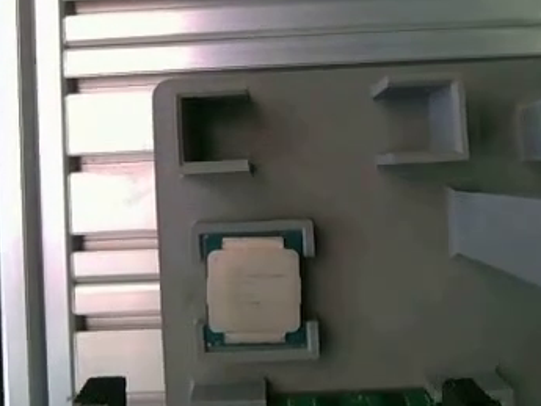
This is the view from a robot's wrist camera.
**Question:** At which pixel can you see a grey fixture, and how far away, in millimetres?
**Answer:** <405, 218>, 307 millimeters

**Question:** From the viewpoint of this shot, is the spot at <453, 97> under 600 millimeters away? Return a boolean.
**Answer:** True

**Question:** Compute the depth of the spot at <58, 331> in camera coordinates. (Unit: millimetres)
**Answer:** 315 millimeters.

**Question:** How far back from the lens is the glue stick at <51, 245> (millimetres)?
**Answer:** I don't see a glue stick.

